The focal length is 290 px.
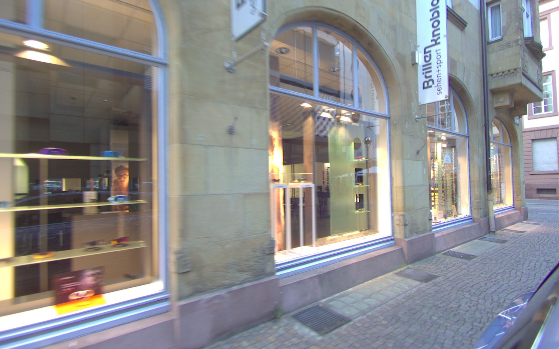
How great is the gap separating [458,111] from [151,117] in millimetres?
7972

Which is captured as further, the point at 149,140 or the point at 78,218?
the point at 78,218

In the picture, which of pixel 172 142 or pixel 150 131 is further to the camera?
pixel 150 131

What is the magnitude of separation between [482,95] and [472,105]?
573mm

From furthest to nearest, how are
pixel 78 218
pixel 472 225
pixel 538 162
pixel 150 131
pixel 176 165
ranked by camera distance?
1. pixel 538 162
2. pixel 472 225
3. pixel 78 218
4. pixel 150 131
5. pixel 176 165

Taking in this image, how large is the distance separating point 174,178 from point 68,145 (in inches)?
402

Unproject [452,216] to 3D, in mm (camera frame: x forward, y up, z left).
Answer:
(7203, -1080, -4413)

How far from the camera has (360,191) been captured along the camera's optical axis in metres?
5.45

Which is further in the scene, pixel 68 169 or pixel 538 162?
pixel 538 162

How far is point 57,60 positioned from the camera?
238 cm

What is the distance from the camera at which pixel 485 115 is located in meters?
7.78

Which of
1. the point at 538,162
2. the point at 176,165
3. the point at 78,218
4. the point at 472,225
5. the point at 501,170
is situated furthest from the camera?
the point at 538,162

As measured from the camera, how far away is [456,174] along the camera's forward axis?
7592 millimetres

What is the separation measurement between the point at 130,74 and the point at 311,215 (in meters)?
10.6

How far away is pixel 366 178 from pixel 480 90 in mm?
4818

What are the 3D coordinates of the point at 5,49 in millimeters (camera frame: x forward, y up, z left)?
(2177, 882, 2035)

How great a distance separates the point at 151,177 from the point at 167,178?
21 centimetres

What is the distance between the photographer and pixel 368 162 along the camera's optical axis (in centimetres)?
534

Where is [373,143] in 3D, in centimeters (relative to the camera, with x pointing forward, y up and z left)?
(530, 49, -180)

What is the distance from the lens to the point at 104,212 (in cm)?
351

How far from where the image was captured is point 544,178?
1978 centimetres

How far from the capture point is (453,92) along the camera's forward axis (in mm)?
6978

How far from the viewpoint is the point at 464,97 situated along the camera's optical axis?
7351 mm
